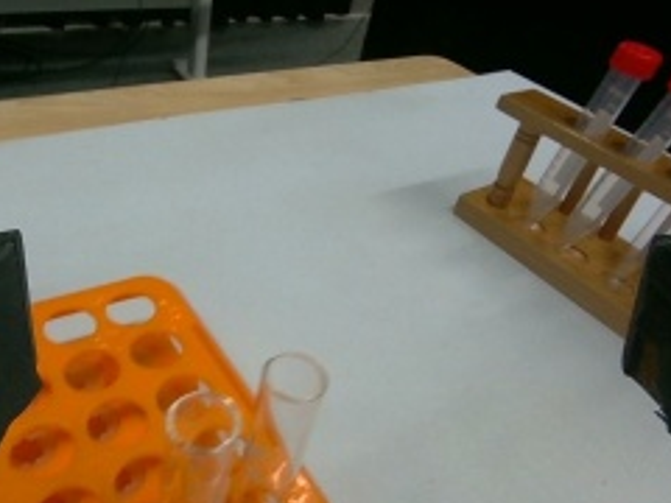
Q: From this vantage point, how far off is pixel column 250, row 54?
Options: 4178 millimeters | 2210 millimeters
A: 2210 millimeters
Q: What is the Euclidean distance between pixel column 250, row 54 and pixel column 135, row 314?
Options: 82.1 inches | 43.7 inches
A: 82.1 inches
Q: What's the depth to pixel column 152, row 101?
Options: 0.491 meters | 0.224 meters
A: 0.491 meters
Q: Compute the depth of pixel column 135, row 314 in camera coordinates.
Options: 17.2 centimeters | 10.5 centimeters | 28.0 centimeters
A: 28.0 centimeters
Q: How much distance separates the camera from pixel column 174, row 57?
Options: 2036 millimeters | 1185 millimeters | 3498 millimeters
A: 2036 millimeters
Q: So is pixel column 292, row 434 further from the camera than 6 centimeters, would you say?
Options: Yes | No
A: Yes
